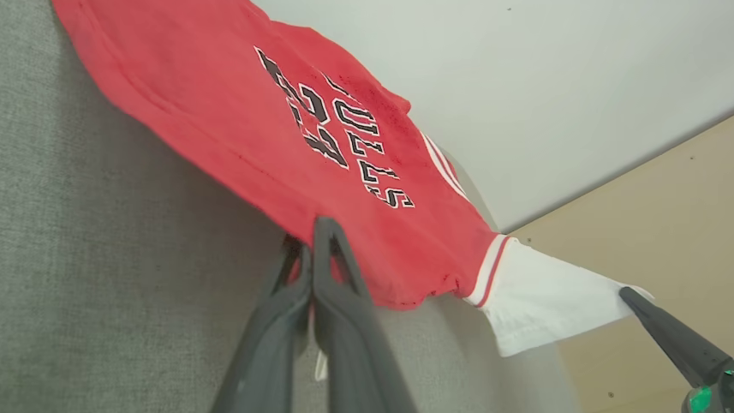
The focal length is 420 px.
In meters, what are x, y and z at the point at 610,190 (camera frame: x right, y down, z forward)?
(0.678, -0.043, 1.255)

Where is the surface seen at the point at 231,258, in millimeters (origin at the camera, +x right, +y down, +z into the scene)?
(-73, 28, 220)

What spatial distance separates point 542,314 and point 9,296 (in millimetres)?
384

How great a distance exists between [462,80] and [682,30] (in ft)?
1.522

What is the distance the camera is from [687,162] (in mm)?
1155

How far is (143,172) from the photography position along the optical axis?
20.1 cm

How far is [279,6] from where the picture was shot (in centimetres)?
55.9

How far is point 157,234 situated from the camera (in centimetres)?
18.9

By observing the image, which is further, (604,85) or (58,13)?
(604,85)

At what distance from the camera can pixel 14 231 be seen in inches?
5.43

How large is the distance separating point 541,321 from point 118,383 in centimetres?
34.6

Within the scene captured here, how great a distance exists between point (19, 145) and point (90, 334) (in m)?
0.087

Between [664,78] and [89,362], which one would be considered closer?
[89,362]

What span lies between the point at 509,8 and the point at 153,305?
0.723 m

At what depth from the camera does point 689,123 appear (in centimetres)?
123.2

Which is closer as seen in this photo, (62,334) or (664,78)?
(62,334)

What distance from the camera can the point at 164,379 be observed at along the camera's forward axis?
0.522 ft

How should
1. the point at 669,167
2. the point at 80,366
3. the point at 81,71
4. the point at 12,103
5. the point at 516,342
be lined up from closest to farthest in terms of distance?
the point at 80,366 < the point at 12,103 < the point at 81,71 < the point at 516,342 < the point at 669,167

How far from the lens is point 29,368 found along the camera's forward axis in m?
0.123

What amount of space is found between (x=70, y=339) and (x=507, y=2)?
0.750 metres

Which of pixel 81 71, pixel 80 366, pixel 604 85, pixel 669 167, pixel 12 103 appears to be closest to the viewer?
pixel 80 366

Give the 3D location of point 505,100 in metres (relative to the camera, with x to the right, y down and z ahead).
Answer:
(0.276, -0.212, 0.882)

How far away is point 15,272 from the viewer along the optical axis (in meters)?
0.132
